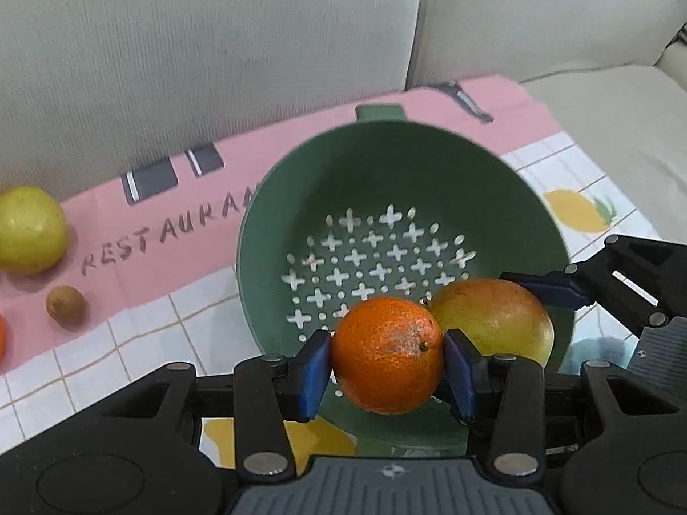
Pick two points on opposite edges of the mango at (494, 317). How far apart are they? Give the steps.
True size: about 6.2 cm
Endpoints: (429, 306), (553, 328)
Size in the image = sqrt((553 - 429)^2 + (328 - 306)^2) = 126 px
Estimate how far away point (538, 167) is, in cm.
40.7
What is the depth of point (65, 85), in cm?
22.4
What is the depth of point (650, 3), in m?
0.62
